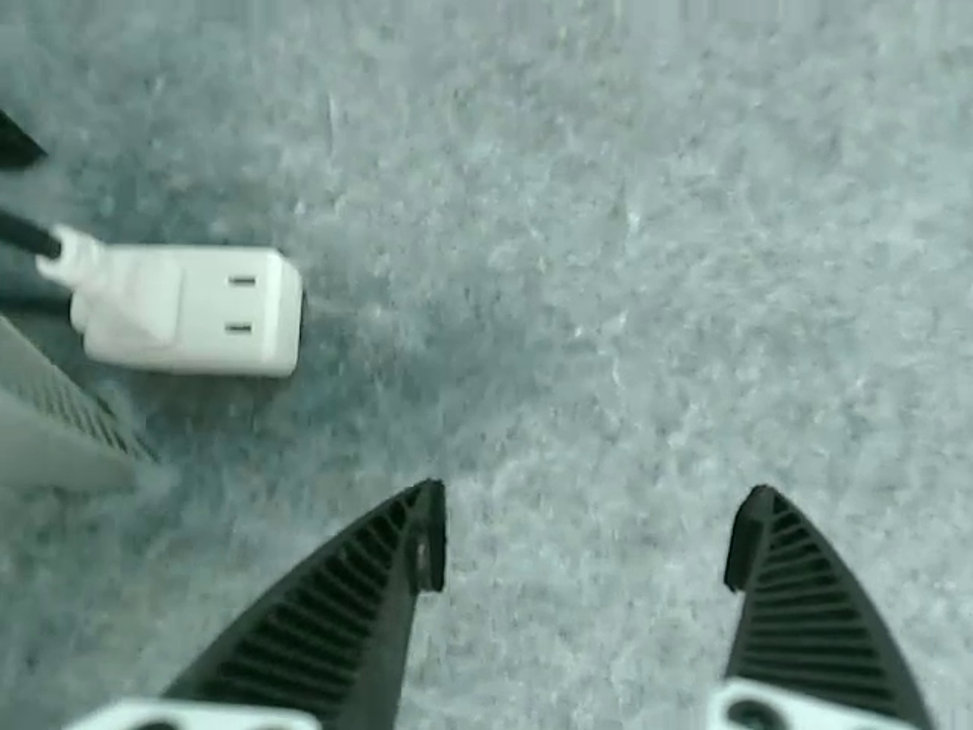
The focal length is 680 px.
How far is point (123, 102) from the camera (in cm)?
19.3
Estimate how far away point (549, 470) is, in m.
0.180
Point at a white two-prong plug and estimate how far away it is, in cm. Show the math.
Pixel: (204, 311)
Edges: (162, 369), (174, 245)
Size in the image = √((174 - 162)² + (369 - 245)²) = 125 px
Real size ≈ 3.1 cm
Distance from the camera = focal length · real size / size in the image = 680 · 3.1 / 125 = 16.9 cm
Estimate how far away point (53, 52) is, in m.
0.194
